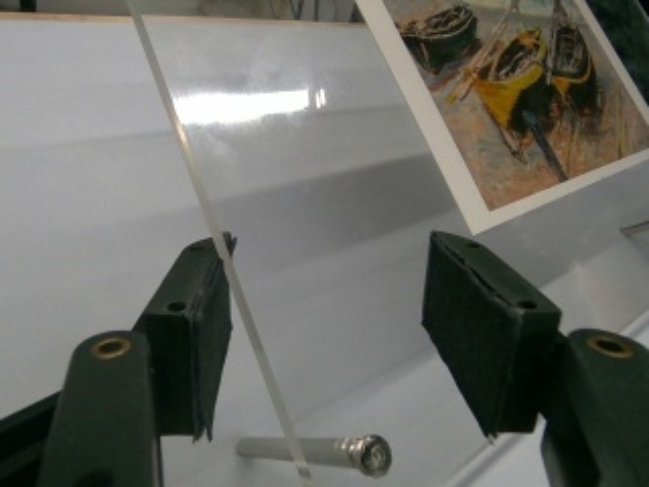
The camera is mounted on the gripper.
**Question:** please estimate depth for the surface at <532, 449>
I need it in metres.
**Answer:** around 0.179 metres

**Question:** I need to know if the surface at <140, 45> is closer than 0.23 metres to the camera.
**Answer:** no

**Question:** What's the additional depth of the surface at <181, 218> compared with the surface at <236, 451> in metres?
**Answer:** around 0.060 metres

